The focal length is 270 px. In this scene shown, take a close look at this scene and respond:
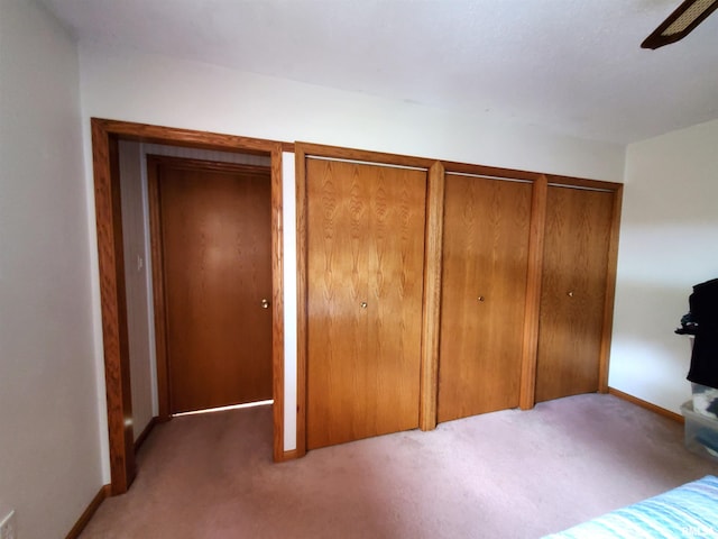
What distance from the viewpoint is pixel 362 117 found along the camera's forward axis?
1.69 meters

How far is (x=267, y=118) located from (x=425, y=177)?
1064 millimetres

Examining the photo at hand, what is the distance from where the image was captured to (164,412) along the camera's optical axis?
207 cm

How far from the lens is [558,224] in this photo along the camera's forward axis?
224 cm

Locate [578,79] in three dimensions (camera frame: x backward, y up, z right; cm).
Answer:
(-150, 107, 123)

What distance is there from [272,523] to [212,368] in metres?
1.26

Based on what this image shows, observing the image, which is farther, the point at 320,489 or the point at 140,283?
the point at 140,283

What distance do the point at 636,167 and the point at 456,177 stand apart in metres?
1.80

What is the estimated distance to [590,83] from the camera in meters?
1.55

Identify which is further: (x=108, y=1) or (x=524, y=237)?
(x=524, y=237)

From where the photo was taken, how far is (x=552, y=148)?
217 cm

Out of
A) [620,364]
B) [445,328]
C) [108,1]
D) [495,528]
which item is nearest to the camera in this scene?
[108,1]

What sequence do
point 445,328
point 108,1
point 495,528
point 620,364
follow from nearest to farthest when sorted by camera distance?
point 108,1, point 495,528, point 445,328, point 620,364

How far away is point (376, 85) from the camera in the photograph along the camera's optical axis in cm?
160

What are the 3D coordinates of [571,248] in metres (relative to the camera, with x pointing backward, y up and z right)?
(-2.31, 0.18, 1.83)

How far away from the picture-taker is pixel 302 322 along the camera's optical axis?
5.42 feet

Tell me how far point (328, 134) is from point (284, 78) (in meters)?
0.38

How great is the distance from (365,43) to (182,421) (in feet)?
9.07

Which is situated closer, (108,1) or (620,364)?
(108,1)

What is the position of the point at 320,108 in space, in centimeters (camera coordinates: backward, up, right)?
(-162, 97, -23)

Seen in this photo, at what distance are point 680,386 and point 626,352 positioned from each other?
1.25 ft

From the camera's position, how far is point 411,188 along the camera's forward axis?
1829 mm

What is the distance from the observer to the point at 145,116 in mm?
1359
